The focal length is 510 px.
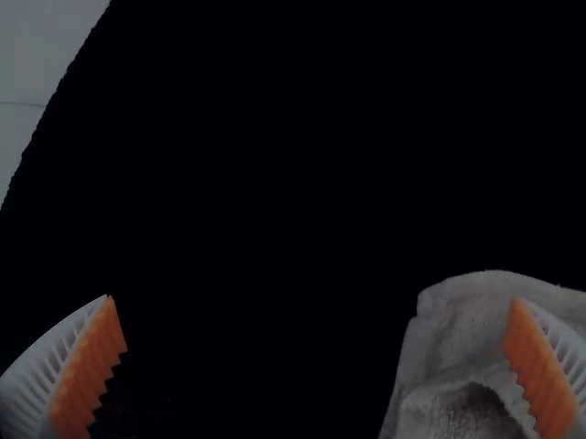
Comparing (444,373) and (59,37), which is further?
(59,37)

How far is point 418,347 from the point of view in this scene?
23.5 cm

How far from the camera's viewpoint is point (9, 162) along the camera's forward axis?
0.267 m

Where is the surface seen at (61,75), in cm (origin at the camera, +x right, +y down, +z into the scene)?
(-18.6, -11.1, 30.3)

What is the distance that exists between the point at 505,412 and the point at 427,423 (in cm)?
3.5

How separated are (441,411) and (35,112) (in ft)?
1.005

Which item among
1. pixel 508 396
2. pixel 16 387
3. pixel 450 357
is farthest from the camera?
pixel 450 357

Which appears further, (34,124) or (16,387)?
(34,124)

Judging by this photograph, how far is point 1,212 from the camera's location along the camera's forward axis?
246 millimetres

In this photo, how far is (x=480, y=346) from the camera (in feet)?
0.744

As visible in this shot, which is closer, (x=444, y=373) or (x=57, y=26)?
(x=444, y=373)

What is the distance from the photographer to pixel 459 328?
23.3 centimetres

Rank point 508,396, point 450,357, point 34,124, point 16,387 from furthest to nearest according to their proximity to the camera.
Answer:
point 34,124 > point 450,357 > point 508,396 > point 16,387

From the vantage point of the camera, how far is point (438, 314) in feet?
0.783

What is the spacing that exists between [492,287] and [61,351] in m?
0.199

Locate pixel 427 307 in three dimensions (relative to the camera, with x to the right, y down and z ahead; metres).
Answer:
(0.053, 0.039, 0.243)

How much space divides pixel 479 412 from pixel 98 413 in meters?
0.178

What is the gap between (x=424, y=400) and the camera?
0.622 ft

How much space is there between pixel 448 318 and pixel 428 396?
0.181 ft

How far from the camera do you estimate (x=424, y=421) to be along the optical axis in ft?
0.614

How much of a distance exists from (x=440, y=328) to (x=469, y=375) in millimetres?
45

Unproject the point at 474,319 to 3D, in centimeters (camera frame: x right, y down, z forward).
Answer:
(7.5, 4.4, 23.2)

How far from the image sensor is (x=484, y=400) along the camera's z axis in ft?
0.612
